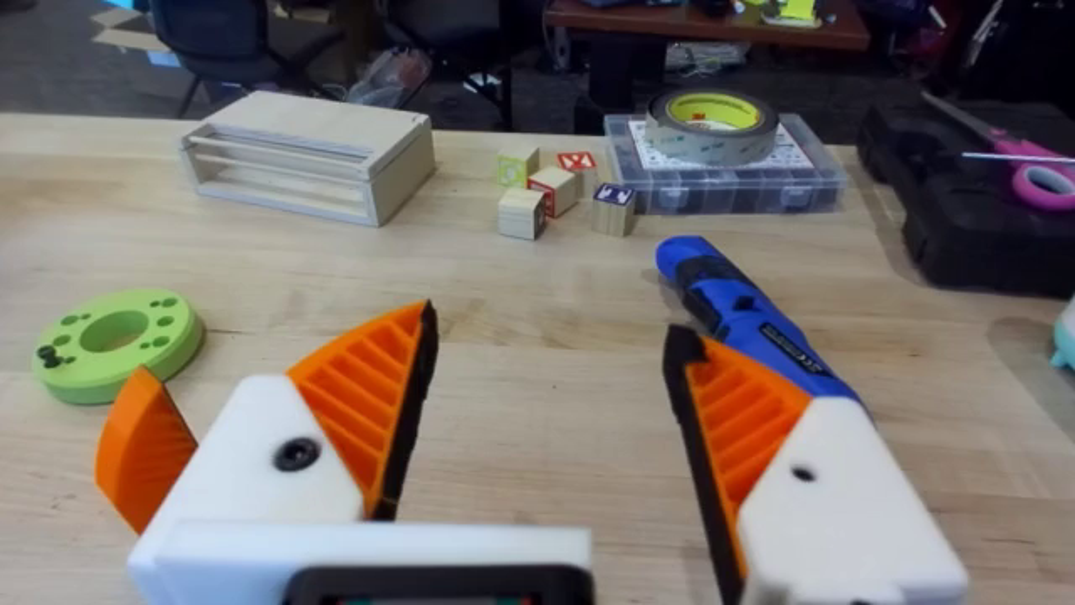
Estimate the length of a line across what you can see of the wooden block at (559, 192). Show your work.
Actual size: about 3.9 cm
Edges: (542, 168), (569, 207)
Apparent size = sqrt((569 - 542)^2 + (207 - 168)^2) = 47 px
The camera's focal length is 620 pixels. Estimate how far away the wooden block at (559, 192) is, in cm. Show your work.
Depth = focal length * actual size / apparent size = 620 * 3.9 / 47 = 51.4 cm
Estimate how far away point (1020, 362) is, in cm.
39.6
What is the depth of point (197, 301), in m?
0.43
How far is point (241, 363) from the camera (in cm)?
38.8
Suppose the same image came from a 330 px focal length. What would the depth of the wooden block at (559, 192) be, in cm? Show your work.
Depth = focal length * actual size / apparent size = 330 * 3.9 / 47 = 27.4 cm
